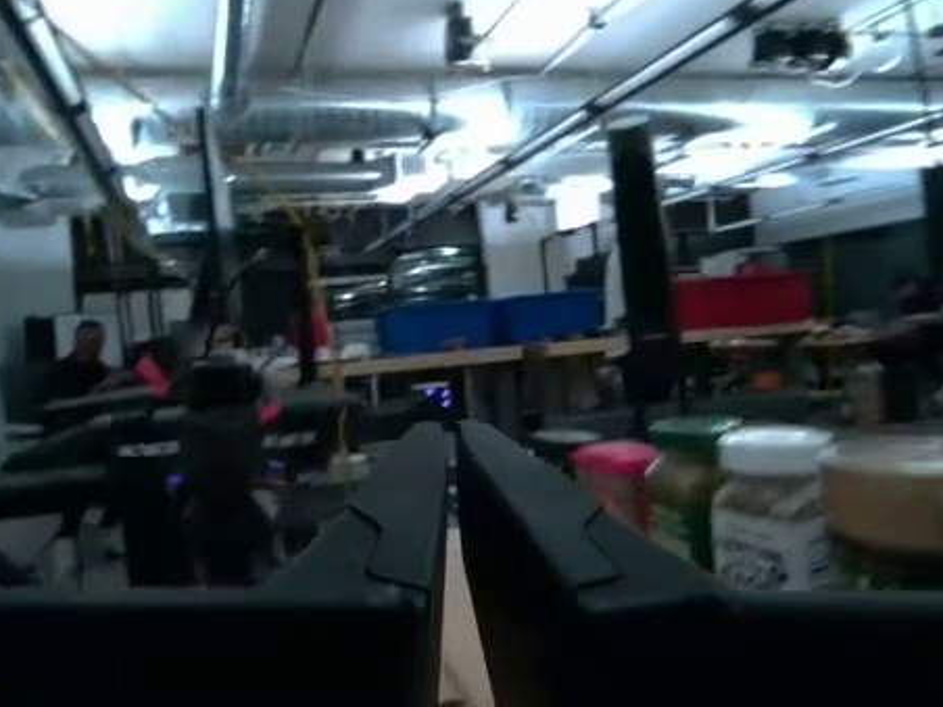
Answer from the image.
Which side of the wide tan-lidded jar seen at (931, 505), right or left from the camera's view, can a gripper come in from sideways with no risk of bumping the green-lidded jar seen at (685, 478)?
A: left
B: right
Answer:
B
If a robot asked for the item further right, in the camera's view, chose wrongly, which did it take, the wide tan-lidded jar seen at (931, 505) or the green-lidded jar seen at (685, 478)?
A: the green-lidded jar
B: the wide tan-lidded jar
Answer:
A
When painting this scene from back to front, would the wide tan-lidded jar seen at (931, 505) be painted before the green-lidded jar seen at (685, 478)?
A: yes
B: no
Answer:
B
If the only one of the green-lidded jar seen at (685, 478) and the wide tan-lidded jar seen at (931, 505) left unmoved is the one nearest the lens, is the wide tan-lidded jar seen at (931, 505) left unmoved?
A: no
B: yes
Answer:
B
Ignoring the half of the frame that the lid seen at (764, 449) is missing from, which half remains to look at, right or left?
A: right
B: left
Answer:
A
